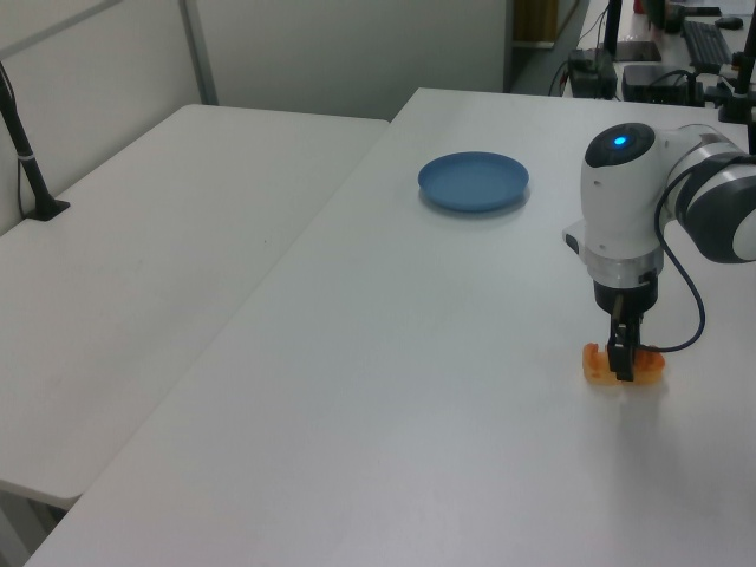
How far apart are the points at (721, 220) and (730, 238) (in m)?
0.020
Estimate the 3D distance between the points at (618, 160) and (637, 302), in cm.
20.4
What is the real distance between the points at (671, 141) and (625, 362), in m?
0.282
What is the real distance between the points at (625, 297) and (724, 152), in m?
0.200
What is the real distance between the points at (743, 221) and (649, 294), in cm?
18.3
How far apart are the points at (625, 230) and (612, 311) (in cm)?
13.6
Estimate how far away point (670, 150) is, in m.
0.759
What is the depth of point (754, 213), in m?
0.693
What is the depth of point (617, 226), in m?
0.782
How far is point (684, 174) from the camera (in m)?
0.759
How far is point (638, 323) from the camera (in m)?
0.905
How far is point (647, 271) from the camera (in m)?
0.826
